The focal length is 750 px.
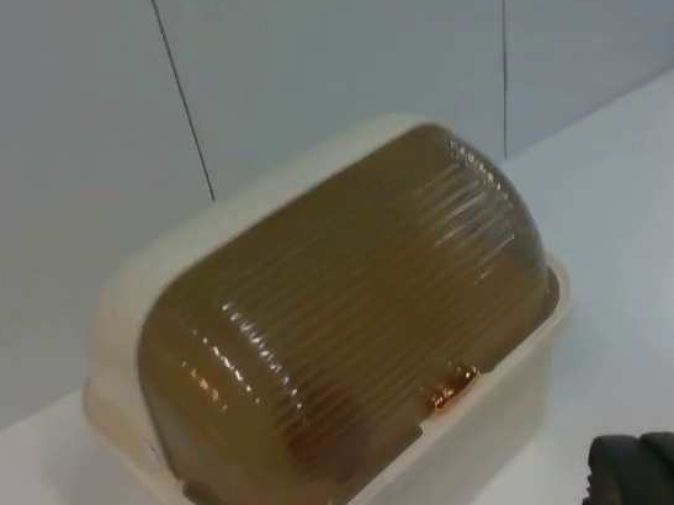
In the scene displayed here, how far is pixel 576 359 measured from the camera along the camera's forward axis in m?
0.68

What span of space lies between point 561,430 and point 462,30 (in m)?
0.46

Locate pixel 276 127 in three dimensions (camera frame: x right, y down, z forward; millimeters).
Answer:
(-60, -125, 763)

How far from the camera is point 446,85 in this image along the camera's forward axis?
879 mm

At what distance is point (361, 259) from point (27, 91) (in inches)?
12.51

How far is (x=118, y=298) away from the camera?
0.45 m

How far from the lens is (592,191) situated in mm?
897

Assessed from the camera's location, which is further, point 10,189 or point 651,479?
point 10,189

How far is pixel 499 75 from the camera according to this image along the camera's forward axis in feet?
3.03

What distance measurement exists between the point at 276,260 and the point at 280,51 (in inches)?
13.13

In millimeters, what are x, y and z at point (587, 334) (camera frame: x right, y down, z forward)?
(234, 77, 705)

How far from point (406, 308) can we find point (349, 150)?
11.7cm

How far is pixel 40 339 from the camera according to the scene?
0.71 meters

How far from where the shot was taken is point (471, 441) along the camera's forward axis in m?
0.54

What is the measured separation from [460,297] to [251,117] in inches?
12.97

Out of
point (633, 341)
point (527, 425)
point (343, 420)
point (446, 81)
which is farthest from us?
point (446, 81)

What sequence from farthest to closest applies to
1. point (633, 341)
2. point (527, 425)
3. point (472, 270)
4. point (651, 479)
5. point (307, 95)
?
point (307, 95) → point (633, 341) → point (527, 425) → point (472, 270) → point (651, 479)

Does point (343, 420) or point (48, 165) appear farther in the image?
point (48, 165)

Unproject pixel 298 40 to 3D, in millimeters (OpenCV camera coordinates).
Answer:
(-36, -203, 734)

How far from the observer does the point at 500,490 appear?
581 mm

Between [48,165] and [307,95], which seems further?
[307,95]

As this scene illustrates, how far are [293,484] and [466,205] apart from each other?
0.22 meters

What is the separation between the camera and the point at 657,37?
1.08 m
